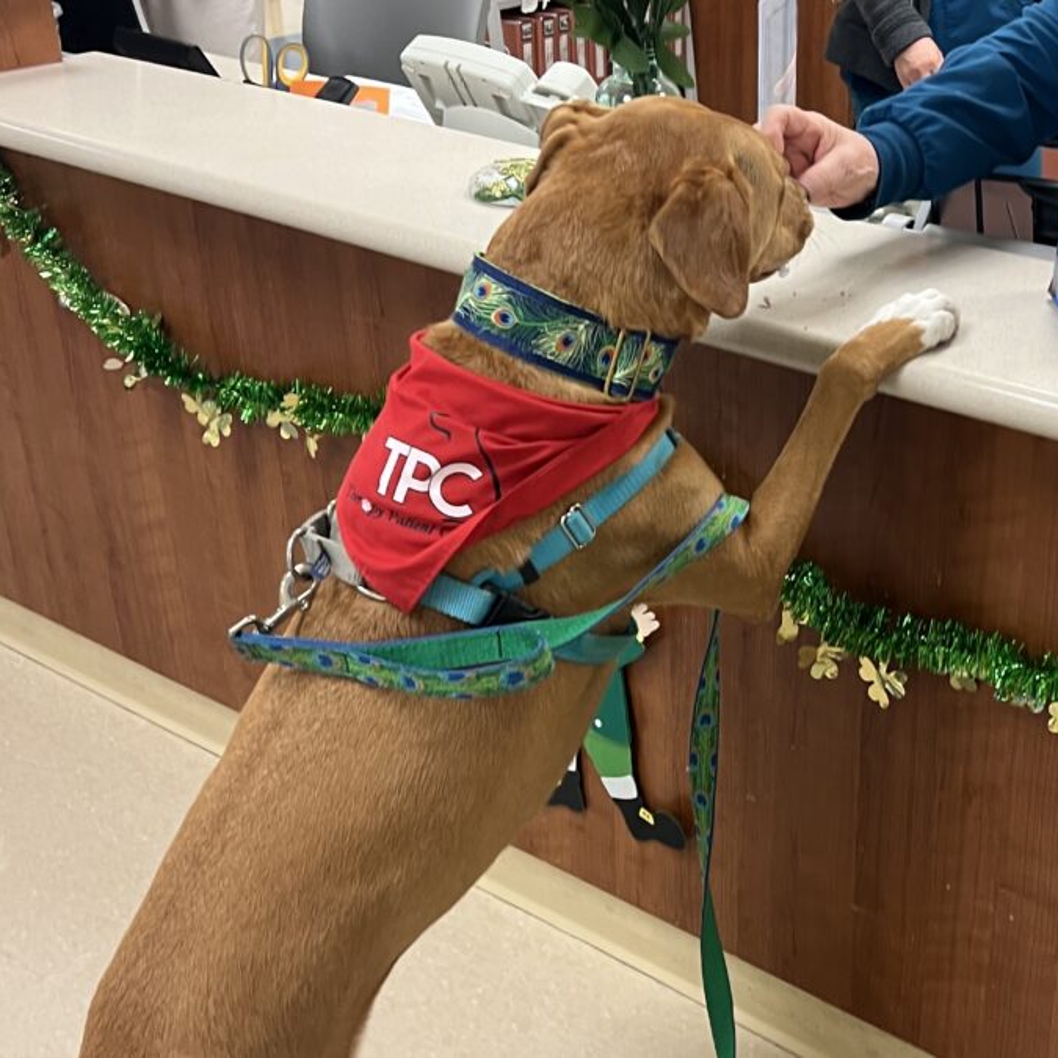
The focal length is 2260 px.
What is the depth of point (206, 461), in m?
2.17
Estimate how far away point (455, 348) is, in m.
1.57
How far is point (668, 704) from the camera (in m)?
1.93
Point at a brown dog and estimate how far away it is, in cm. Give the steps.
Position in the image: (481, 770)
Edge pixels: (196, 1049), (779, 162)
Size in the image = sqrt((779 - 196)^2 + (1049 - 162)^2) = 1061 px
True size ≈ 73.6 cm
Depth = focal length * true size / size in the image = 2260 * 73.6 / 1061 = 156.8 cm
